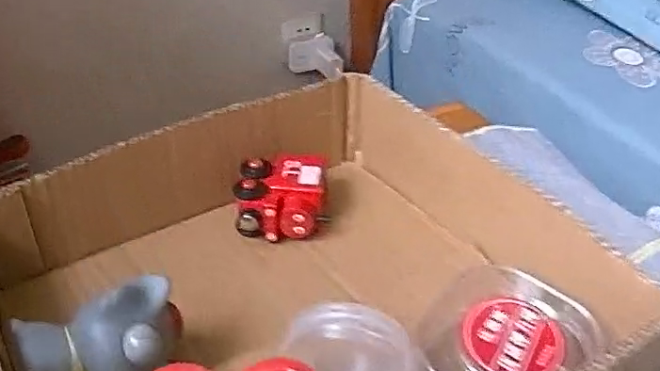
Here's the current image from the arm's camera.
- Would it be wrong to deny that the red round label at (510, 338) is to the right of the grey toy animal at (123, 333), from the camera's perspective?
- yes
- Between saying the red round label at (510, 338) is on the photo's right and saying it is on the photo's left, which is accurate, the second or the first?
- the first
- Seen from in front of a backlit sign showing this photo, does the grey toy animal at (123, 333) appear to the right or left of the small red toy at (280, 198)?
- left
- If a printer prints this photo starting from its top edge, which of the small red toy at (280, 198) or the grey toy animal at (123, 333) gets printed first?
- the small red toy
